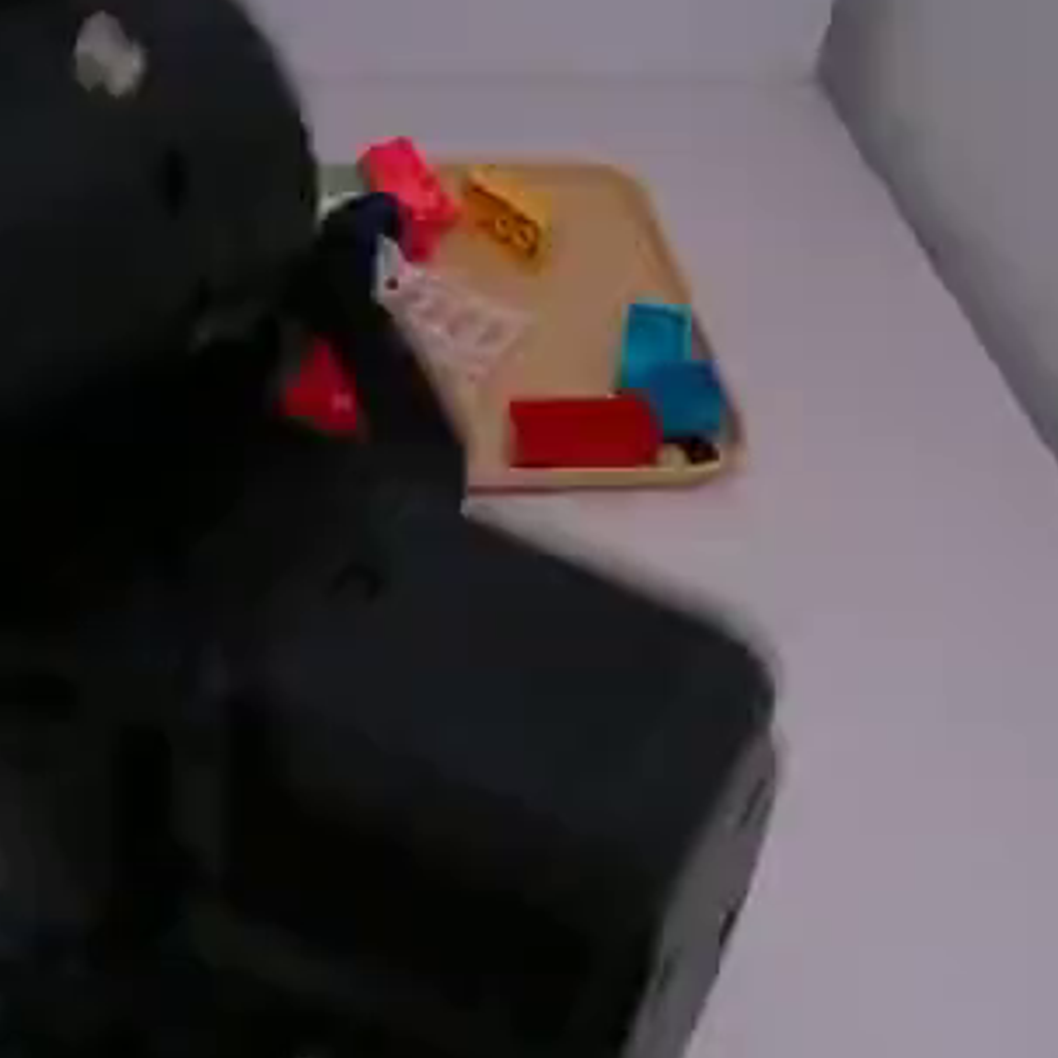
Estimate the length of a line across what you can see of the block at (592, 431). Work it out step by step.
Real span ≈ 6.6 cm
Opposite edges: (511, 431), (658, 431)
Apparent span = 658 − 511 = 147 px
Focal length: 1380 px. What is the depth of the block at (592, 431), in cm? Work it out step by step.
Distance from the camera = focal length × real span ÷ apparent span = 1380 × 6.6 ÷ 147 = 62.0 cm
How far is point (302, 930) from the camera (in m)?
0.150
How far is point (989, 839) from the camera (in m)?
0.496
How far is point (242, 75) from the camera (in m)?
0.154
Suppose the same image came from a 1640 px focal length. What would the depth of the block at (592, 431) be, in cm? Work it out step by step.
Distance from the camera = focal length × real span ÷ apparent span = 1640 × 6.6 ÷ 147 = 73.6 cm
